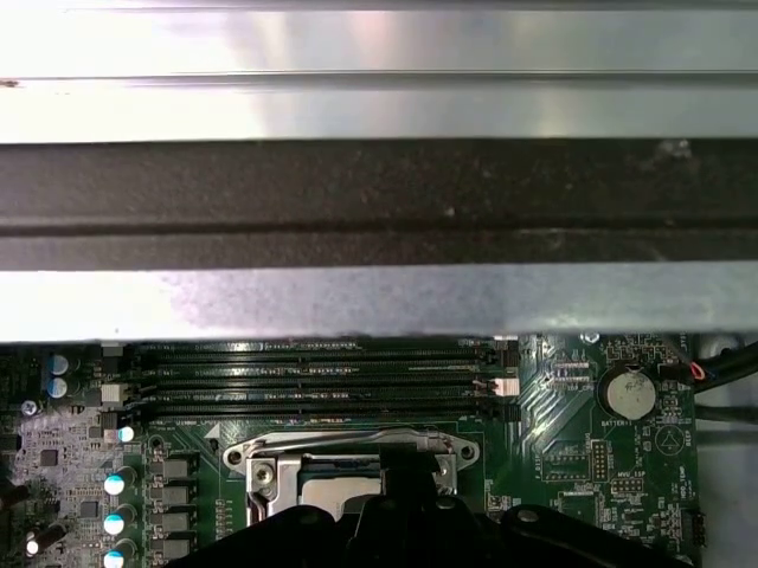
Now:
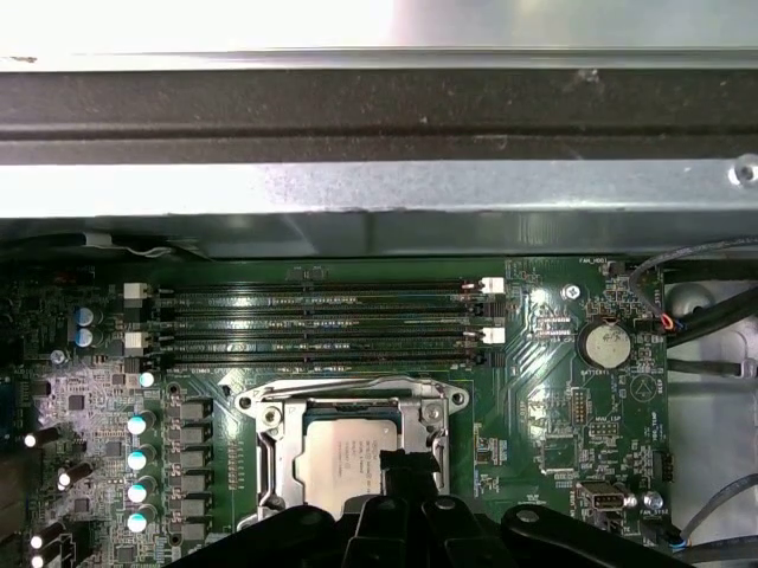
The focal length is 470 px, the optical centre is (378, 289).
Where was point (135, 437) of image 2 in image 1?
[113, 497]
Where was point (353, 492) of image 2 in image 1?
hidden
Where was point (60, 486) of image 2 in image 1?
[28, 554]
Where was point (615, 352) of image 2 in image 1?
[639, 402]
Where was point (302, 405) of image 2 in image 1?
[297, 461]
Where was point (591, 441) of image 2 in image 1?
[613, 499]
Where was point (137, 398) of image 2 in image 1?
[117, 452]
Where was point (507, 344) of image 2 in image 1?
[521, 394]
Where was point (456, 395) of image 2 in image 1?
[465, 449]
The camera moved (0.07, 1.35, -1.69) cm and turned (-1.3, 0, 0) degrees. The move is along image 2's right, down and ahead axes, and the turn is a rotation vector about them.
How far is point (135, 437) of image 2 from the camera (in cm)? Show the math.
Same point in image 1: (113, 497)
Lens distortion: small
Corrected for the turn = (113, 497) rotated by (1.3, 0, 0) degrees = (116, 484)
Disparity in y = 484 − 437 = 47 px
Pixels from centre = 484 − 289 = 195 px
Depth = (focal length × move down − pixels from centre × move ahead) / disparity = (470 × 1.35 − 195 × (-1.69)) / 47 = (634.5 − (-329.55)) / 47 = 964.05 / 47 = 20.5 cm
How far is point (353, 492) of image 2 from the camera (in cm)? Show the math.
Same point in image 1: hidden, so can't triangulate
Depth ≈ 19.9 cm
